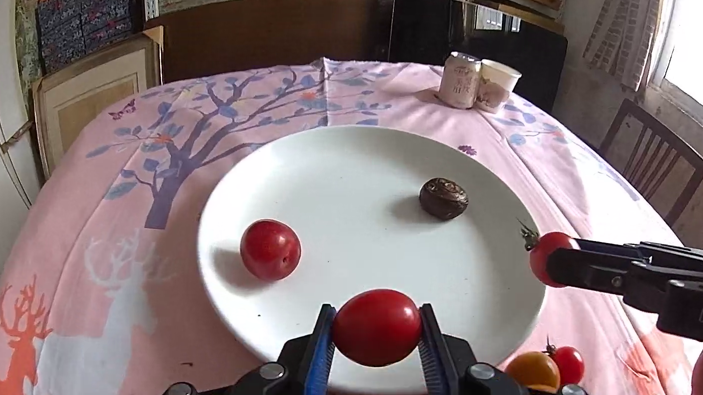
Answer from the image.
Prompt: Were the photo reflected across its vertical midline, where would the paper cup end up, right or left?
Response: left

Prompt: Suppose a sound pulse were emitted from the camera. Which would it hit later, the paper cup or the dark fruit at (442,196)?
Response: the paper cup

Prompt: With focus locked on the paper cup, does the dark fruit at (442,196) sit in front of the focus or behind the focus?
Response: in front of the focus

Prompt: Would it be wrong to say the paper cup is in the left half of the picture?
Response: yes

